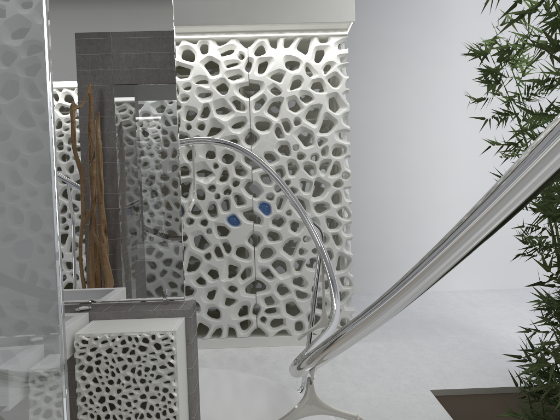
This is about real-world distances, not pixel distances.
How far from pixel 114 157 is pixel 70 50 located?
0.61 metres

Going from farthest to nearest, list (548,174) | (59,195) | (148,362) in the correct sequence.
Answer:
1. (59,195)
2. (148,362)
3. (548,174)

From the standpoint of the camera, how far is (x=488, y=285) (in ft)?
23.9

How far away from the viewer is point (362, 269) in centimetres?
723

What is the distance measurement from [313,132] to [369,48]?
289 centimetres

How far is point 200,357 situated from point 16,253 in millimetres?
4093

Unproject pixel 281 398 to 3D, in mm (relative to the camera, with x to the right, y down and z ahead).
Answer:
(10, 1314, 3383)

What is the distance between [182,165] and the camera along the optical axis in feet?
16.0

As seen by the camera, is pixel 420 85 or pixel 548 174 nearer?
pixel 548 174

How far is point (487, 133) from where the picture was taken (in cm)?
718

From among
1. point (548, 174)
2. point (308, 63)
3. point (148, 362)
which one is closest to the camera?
point (548, 174)

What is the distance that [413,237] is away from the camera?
722 cm

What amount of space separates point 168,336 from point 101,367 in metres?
0.34

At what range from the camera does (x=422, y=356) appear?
454 centimetres

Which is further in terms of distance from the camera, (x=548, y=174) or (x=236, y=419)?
(x=236, y=419)

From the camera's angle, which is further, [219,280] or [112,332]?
[219,280]

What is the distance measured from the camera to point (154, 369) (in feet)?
8.34

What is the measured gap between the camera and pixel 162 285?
8.69 ft

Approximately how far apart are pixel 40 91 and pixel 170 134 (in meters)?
1.69

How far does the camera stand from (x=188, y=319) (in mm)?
2533

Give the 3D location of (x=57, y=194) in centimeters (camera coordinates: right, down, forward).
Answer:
(-46, -3, 100)

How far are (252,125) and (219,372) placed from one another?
7.74ft

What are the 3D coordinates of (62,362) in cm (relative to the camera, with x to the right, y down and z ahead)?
(-45, 31, 100)
